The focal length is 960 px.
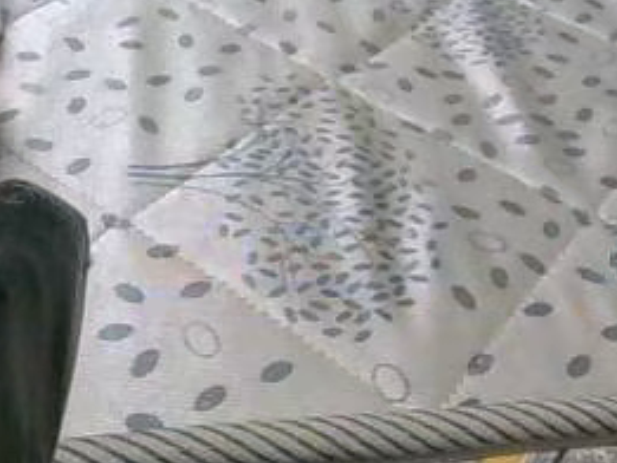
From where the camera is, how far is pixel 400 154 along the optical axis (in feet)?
1.005

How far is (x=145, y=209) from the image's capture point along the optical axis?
26.9cm

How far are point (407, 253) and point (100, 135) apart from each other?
3.87 inches

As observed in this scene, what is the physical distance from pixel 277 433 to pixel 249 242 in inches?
2.39

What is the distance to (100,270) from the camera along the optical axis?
0.251 meters

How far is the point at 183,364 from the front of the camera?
0.235 metres

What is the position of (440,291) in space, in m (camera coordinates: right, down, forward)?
(0.036, 0.016, 0.267)

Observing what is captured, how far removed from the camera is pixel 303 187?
0.942 ft

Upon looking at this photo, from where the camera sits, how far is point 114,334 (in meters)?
0.237

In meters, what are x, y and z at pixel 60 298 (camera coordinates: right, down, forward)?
(-0.024, 0.006, 0.091)

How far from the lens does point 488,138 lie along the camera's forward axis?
12.64 inches

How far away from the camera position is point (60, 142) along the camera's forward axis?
28.3 cm

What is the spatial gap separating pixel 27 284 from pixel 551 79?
0.988 feet

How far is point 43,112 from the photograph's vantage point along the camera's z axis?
292 millimetres

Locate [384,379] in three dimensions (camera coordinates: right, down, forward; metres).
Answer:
(0.019, 0.037, 0.244)

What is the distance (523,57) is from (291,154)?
11.4 centimetres

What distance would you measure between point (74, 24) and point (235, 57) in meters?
0.057

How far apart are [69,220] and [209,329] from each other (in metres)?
0.145
